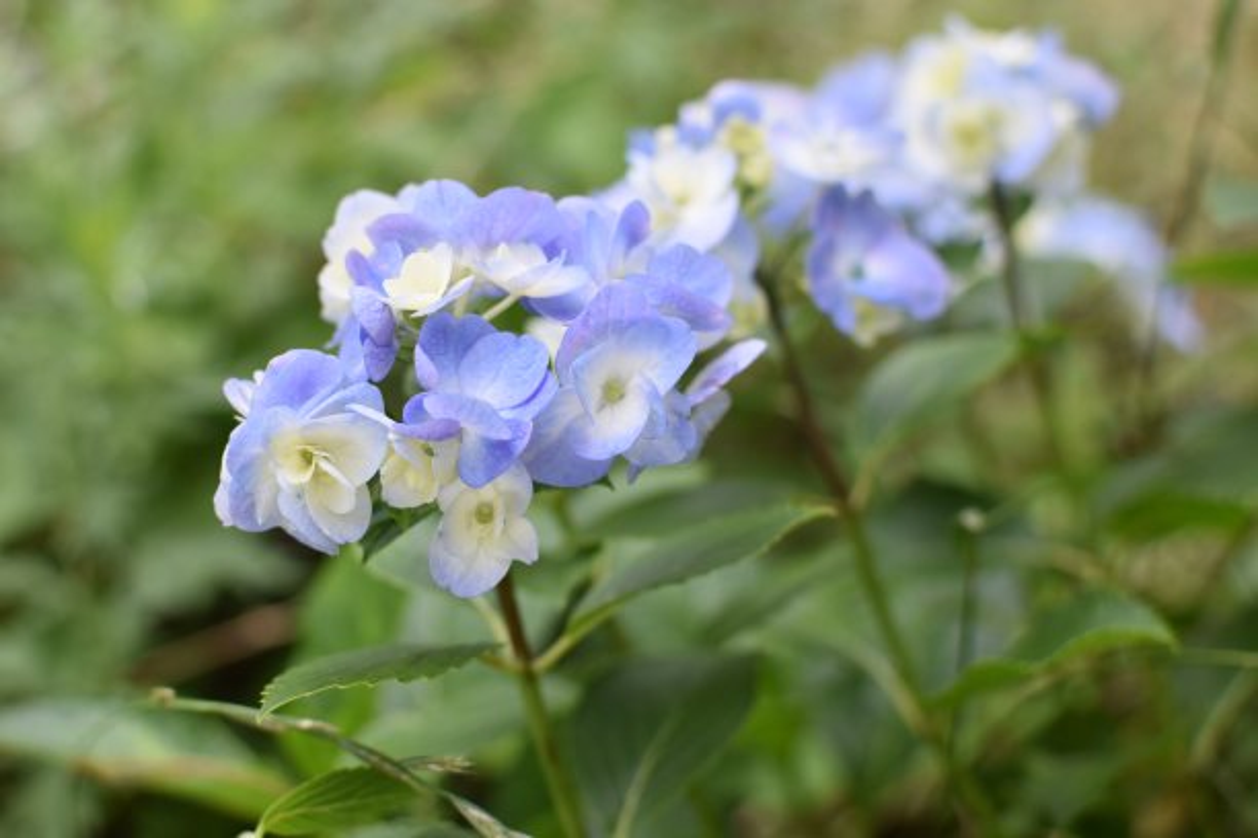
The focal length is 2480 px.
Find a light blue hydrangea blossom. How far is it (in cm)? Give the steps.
Location: (882, 159)
Opposite edges: (611, 204), (1113, 113)
Size in pixels = sqrt((1113 - 611)^2 + (204 - 113)^2) = 510 px
Physical size: about 12.6 cm
Depth = focal length * physical size / size in pixels = 2480 * 12.6 / 510 = 61.3 cm
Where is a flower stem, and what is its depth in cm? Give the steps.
Location: (872, 572)
Opposite edges: (761, 276), (983, 834)
Size in pixels = sqrt((983 - 761)^2 + (834 - 276)^2) = 601 px
Physical size: about 14.5 cm
Depth = focal length * physical size / size in pixels = 2480 * 14.5 / 601 = 59.8 cm
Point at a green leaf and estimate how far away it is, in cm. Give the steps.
Location: (689, 555)
Opposite edges: (572, 621), (825, 506)
Size in pixels = sqrt((825 - 572)^2 + (621 - 506)^2) = 278 px
Physical size: about 5.9 cm
Depth = focal length * physical size / size in pixels = 2480 * 5.9 / 278 = 52.6 cm
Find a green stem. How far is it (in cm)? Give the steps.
Location: (1024, 323)
Opposite edges: (993, 181), (1063, 473)
Size in pixels = sqrt((1063 - 993)^2 + (473 - 181)^2) = 300 px
Physical size: about 8.1 cm
Depth = focal length * physical size / size in pixels = 2480 * 8.1 / 300 = 67.0 cm
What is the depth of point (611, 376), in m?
0.467
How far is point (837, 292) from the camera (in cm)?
56.5
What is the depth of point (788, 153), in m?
0.570
